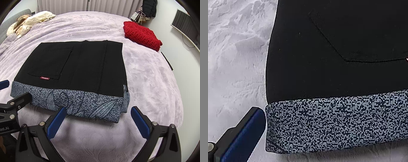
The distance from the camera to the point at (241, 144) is 9.0cm.
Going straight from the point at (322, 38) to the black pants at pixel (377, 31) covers 4.8cm.
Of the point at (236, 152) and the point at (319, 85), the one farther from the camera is the point at (319, 85).
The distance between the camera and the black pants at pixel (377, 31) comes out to 14.2cm.
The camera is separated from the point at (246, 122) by 10.3cm.
